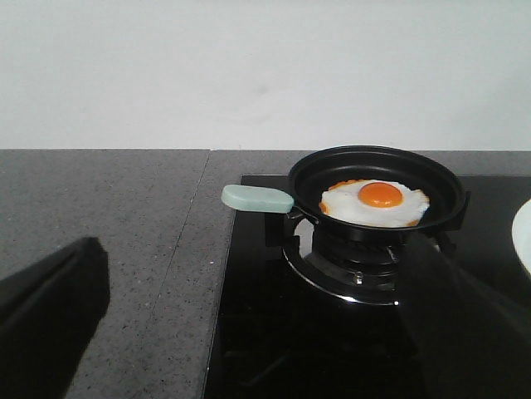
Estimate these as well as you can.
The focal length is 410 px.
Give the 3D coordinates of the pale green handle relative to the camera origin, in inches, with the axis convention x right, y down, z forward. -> (-0.5, 0.6, 12.8)
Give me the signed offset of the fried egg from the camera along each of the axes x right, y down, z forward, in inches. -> (3.9, 0.8, 15.4)
